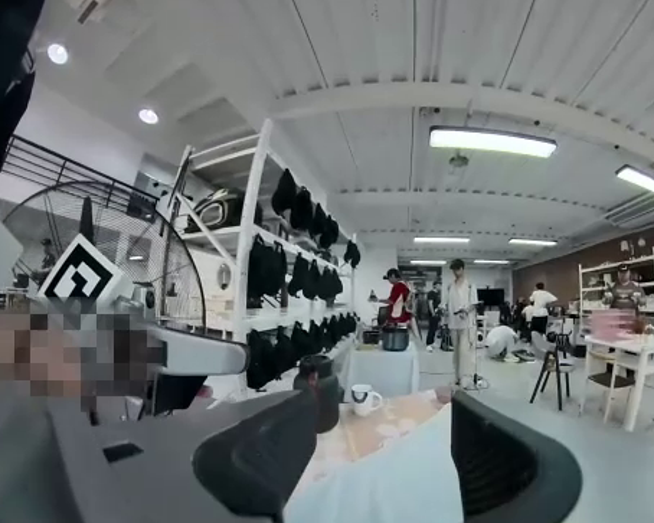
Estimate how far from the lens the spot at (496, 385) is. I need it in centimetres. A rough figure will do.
198

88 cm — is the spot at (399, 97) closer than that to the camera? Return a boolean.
false

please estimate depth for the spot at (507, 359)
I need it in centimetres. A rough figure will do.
284

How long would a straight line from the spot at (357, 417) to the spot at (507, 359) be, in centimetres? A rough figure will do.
409

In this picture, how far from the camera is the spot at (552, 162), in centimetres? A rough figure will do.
169

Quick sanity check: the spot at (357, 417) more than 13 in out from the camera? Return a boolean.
true

